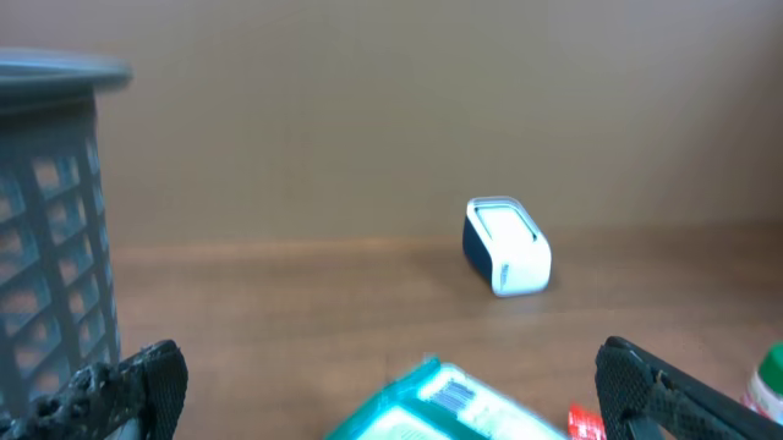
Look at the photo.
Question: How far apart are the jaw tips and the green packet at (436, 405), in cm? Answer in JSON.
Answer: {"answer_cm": 25.1}

